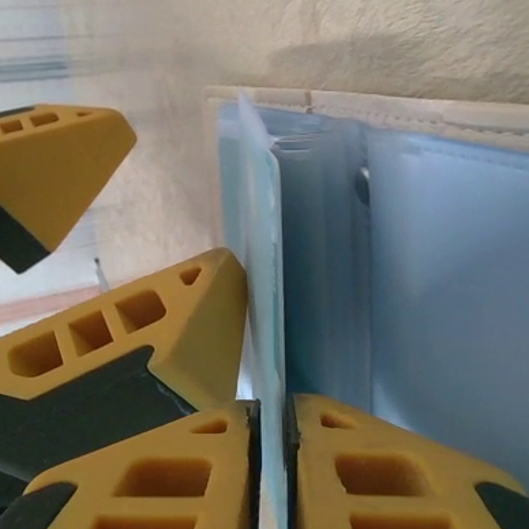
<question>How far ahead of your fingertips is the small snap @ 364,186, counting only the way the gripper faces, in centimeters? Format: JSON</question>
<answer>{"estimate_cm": 2.3}</answer>
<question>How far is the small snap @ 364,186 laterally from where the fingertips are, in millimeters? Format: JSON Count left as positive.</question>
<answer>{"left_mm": -16}</answer>
